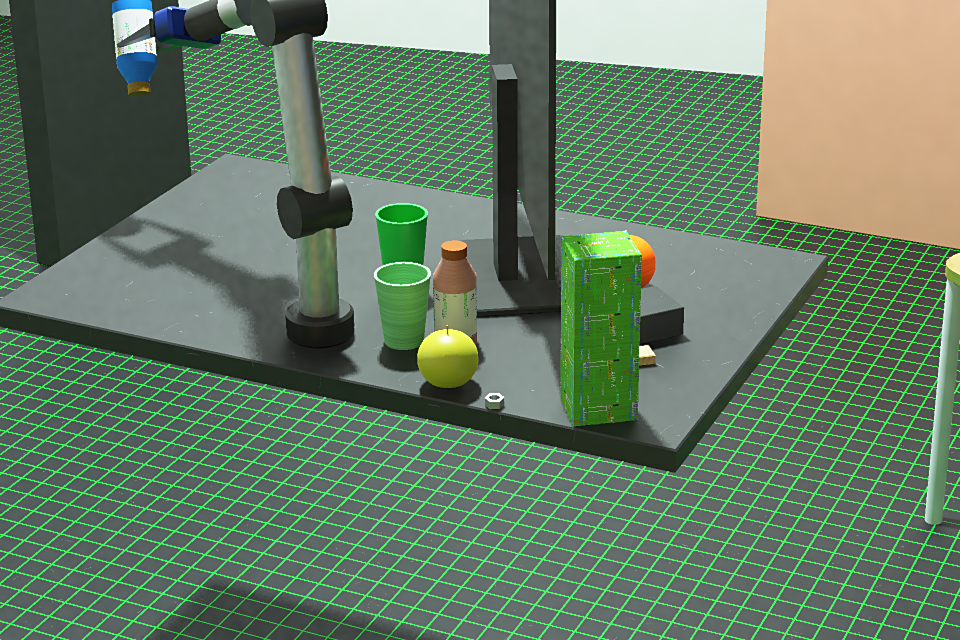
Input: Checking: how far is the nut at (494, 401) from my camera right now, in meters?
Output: 2.45m
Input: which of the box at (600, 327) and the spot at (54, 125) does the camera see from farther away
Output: The spot at (54, 125)
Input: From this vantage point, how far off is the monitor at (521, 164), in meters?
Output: 2.65m
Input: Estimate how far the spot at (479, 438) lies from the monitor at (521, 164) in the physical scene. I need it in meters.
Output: 1.18m
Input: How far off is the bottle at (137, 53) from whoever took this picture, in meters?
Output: 2.88m
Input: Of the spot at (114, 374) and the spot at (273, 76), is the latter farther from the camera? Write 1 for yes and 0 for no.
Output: 1
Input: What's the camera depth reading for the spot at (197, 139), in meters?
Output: 5.09m
